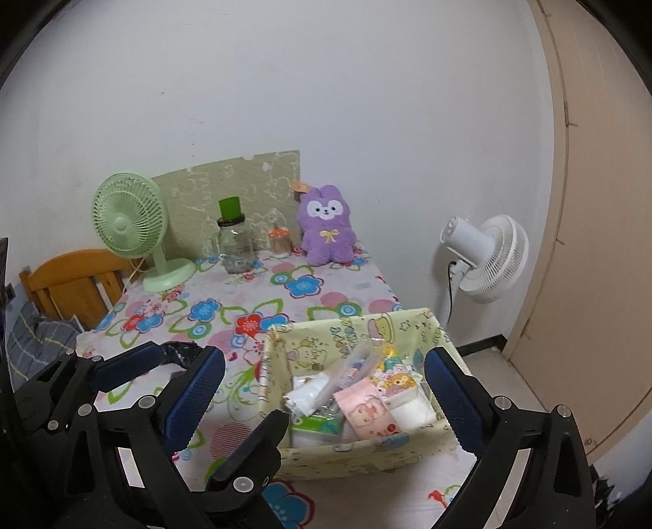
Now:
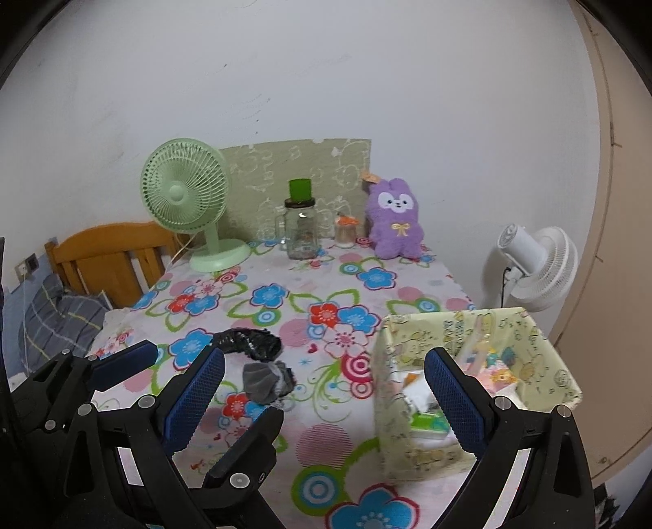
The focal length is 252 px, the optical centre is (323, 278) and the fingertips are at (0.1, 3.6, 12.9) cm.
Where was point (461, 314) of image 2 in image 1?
[348, 320]
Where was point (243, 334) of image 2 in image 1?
[172, 346]
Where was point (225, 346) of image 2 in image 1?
[161, 358]
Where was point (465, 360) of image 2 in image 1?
[352, 365]
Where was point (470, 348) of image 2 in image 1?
[356, 353]
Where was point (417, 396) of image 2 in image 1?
[300, 400]
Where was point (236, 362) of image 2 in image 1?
[171, 371]
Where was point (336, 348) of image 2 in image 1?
[254, 356]
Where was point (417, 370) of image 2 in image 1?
[314, 375]
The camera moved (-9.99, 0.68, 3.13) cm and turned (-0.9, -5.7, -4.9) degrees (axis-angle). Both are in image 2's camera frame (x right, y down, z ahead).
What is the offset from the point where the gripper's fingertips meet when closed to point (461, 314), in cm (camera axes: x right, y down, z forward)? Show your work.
Match in image 1: (348, 320)
Lens distortion: too large to triangulate
Depth by eye ≈ 24.6 cm
Right of the camera ≈ 15.1 cm
Down from the camera ≈ 3.9 cm
Offset = (right, down, depth) − fingertips = (15.1, 3.9, 24.6) − (0.1, 3.6, 12.9) = (15.0, 0.3, 11.7) cm
Would the fingertips close on that exact spot? no
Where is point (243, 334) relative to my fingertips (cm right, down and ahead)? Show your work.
Match in image 1: (172, 346)
Lens distortion: too large to triangulate
Depth by eye ≈ 32.2 cm
Right of the camera ≈ -10.9 cm
Down from the camera ≈ 7.5 cm
Offset = (right, down, depth) − fingertips = (-10.9, 7.5, 32.2) − (0.1, 3.6, 12.9) = (-11.0, 3.9, 19.3) cm
Would the fingertips close on that exact spot? no
